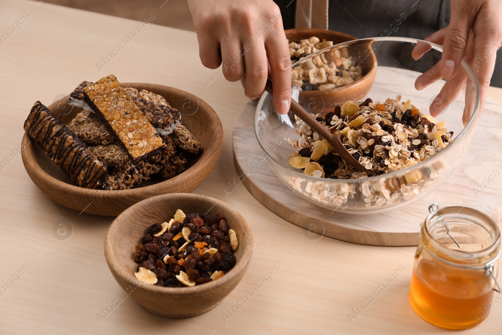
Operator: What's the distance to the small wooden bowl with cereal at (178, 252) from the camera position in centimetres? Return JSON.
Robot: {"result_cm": 57.9}
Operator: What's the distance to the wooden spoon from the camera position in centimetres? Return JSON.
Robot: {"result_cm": 65.1}
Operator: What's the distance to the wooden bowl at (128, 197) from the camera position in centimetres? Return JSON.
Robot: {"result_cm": 61.3}
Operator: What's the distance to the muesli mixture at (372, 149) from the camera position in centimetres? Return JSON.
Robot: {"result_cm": 63.7}
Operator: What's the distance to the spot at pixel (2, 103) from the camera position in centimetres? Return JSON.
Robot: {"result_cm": 79.7}
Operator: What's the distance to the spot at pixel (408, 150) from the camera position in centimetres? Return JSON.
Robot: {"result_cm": 62.6}
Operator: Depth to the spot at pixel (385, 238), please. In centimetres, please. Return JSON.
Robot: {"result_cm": 61.3}
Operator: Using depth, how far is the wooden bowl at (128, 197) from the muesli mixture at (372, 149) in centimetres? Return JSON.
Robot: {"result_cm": 23.3}
